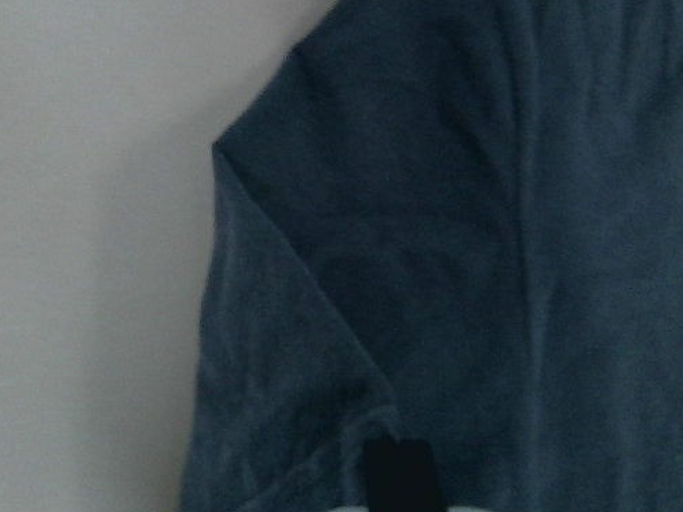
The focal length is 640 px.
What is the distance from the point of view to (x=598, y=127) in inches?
9.40

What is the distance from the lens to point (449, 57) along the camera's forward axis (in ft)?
0.741

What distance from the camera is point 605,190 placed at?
9.40 inches

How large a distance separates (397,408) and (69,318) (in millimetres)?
101

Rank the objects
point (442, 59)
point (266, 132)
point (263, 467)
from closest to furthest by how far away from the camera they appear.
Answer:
point (263, 467) → point (266, 132) → point (442, 59)

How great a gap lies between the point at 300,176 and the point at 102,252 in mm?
65

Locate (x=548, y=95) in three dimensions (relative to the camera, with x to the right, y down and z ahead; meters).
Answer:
(0.076, -0.059, 0.234)

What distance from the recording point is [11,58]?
19.3cm

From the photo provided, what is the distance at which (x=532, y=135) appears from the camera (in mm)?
231

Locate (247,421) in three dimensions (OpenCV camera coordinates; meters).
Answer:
(-0.027, 0.048, 0.187)

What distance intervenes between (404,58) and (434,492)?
14.9cm

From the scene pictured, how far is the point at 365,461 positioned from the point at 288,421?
0.047 meters

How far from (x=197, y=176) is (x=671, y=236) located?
178 mm

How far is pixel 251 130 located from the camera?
0.666 feet

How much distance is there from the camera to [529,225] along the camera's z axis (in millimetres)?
231

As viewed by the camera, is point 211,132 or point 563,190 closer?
point 211,132

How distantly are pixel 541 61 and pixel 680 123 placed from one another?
6.3 cm

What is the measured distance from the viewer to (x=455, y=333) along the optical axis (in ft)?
0.698

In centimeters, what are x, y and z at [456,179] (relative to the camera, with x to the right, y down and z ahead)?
(4.0, -2.7, 22.4)

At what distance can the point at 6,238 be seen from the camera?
0.186m

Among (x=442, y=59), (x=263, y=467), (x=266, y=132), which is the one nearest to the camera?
(x=263, y=467)

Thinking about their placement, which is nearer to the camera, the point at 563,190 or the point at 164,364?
the point at 164,364

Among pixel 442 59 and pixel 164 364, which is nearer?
pixel 164 364
